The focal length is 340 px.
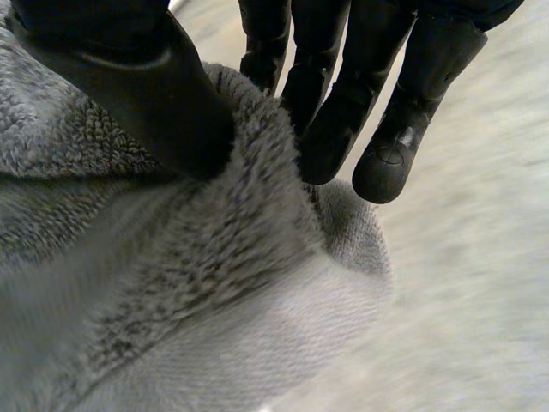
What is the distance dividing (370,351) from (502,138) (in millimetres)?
385

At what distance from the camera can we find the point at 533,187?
0.488 metres

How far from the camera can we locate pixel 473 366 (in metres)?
0.472

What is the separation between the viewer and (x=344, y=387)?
520 mm

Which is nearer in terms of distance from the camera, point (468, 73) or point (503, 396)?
point (503, 396)

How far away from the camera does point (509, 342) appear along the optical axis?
1.519 ft

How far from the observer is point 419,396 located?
485 millimetres

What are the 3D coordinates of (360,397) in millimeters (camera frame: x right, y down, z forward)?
(136, 296, 510)

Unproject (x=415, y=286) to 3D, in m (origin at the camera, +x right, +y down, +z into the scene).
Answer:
(0.220, 0.127, 0.515)

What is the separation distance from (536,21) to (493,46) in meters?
0.066

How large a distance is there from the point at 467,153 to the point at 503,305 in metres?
0.231

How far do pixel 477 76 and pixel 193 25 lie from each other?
0.592 metres

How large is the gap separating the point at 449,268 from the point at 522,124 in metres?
0.245

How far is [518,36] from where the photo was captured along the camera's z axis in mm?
534

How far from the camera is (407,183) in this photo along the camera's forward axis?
547mm

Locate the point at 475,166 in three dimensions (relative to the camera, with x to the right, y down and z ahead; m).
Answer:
(0.315, -0.056, 0.519)

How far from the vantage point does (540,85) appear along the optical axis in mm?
510

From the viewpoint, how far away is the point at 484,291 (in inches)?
19.06

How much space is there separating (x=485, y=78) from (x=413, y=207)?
238mm
